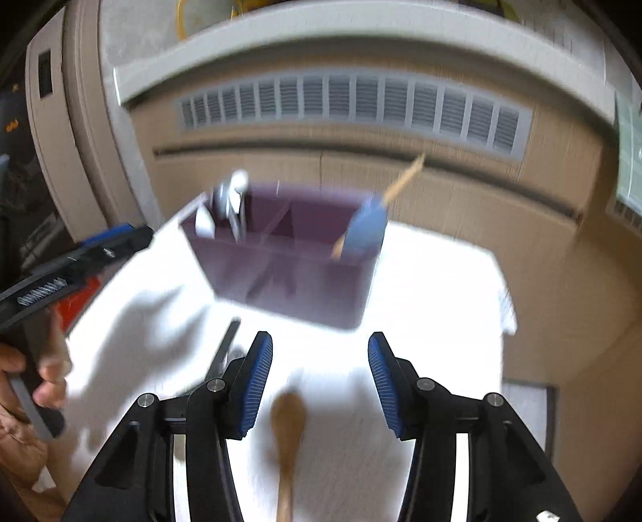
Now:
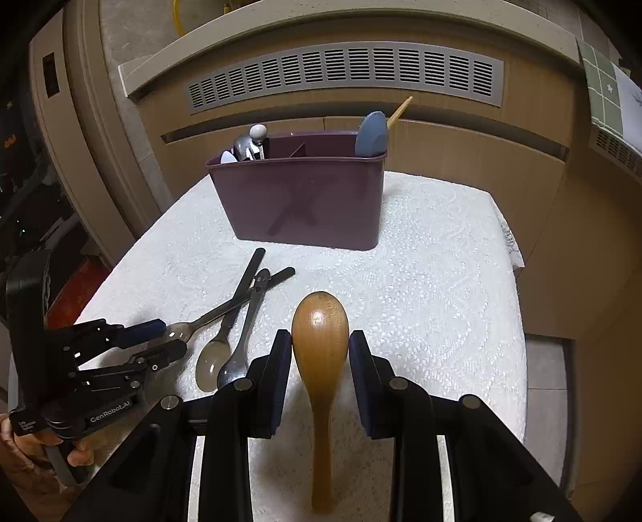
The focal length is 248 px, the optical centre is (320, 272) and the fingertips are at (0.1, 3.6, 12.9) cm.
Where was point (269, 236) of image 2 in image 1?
[248, 299]
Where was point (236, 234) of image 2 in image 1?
[214, 290]
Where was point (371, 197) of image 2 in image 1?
[359, 285]
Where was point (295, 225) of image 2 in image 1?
[275, 292]
